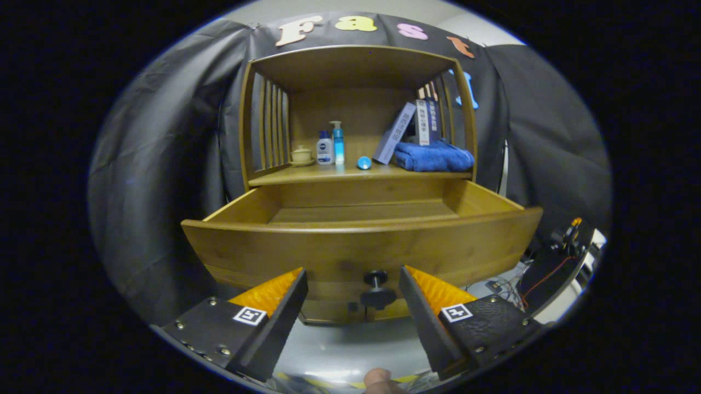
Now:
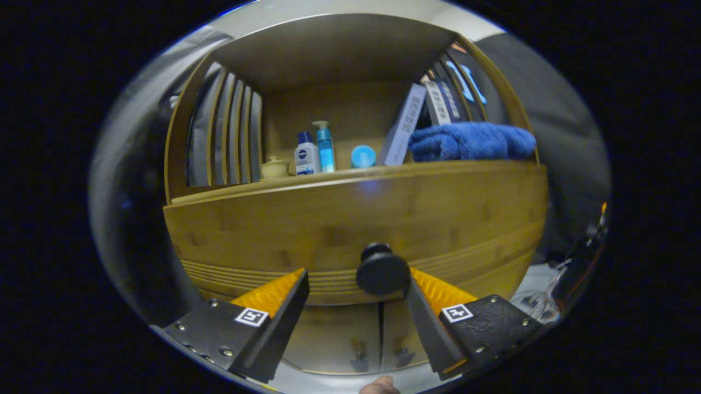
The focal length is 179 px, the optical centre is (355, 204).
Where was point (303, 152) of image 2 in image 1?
[323, 145]
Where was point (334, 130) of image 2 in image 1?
[345, 126]
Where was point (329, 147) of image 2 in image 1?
[341, 142]
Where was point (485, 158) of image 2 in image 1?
[428, 171]
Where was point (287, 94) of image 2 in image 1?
[309, 94]
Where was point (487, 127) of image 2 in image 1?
[434, 152]
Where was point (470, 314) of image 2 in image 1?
on the gripper
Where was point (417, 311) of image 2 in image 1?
on the gripper
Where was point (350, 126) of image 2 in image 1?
[357, 125]
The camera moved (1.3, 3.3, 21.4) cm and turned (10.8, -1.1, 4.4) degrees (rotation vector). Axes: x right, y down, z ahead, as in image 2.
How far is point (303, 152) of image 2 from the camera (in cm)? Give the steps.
Same point in image 1: (323, 145)
Lens distortion: too large to triangulate
Depth ≈ 39.9 cm
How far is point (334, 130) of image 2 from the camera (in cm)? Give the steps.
Same point in image 1: (345, 126)
Lens distortion: too large to triangulate
Depth ≈ 48.0 cm
